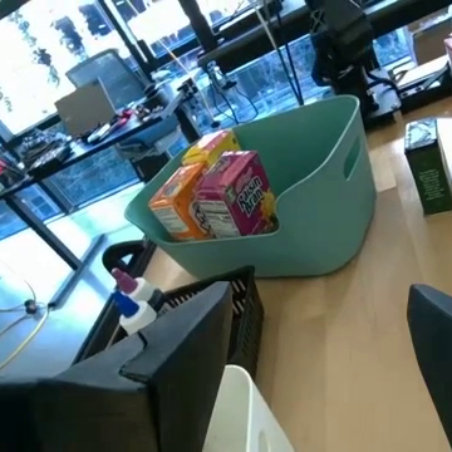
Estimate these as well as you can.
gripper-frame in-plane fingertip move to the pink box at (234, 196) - left by 5.9 cm / down by 5.5 cm
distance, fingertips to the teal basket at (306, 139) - 41.6 cm
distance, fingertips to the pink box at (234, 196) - 31.7 cm
